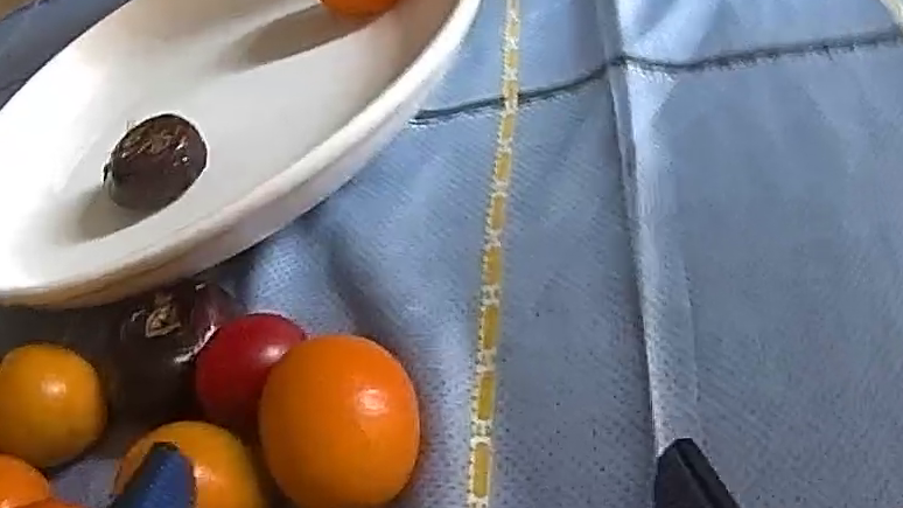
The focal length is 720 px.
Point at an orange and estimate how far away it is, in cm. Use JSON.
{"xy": [341, 423], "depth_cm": 14.6}
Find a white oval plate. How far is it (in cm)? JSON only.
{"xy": [289, 90], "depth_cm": 28.8}
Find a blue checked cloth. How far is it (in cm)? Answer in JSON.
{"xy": [886, 196], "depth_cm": 16.6}
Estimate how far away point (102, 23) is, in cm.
36.2
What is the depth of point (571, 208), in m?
0.202
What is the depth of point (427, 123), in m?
0.252
